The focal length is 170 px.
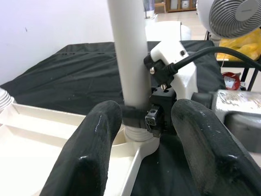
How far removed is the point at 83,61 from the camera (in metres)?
0.56

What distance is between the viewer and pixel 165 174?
210 mm

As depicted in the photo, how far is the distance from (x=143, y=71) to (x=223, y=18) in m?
0.49

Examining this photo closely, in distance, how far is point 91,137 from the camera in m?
0.06

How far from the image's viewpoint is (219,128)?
0.209ft

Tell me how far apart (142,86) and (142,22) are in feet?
0.23

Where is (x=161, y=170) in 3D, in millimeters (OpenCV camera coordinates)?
(39, 94, 215)

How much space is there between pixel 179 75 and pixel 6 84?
0.54m

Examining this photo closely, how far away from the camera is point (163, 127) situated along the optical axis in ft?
0.64

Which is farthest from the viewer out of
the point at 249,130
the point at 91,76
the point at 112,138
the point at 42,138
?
the point at 91,76

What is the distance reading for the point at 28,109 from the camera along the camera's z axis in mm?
334

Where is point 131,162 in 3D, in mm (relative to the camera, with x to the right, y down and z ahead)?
(-1, 87, 224)

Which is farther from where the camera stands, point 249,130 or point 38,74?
point 38,74

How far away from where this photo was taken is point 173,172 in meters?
0.21

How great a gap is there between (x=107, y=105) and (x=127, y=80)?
11.1 cm

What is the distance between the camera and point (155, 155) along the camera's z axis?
235mm

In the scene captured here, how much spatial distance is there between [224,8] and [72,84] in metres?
0.51

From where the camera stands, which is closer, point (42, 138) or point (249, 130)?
point (249, 130)

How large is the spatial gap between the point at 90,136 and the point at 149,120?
0.12 meters

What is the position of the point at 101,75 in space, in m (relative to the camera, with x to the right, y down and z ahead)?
(-0.082, -0.061, 0.454)

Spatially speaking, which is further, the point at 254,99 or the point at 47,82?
the point at 47,82

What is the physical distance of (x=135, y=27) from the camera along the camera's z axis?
170mm

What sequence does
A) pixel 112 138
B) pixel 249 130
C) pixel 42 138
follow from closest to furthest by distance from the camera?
pixel 112 138 → pixel 249 130 → pixel 42 138
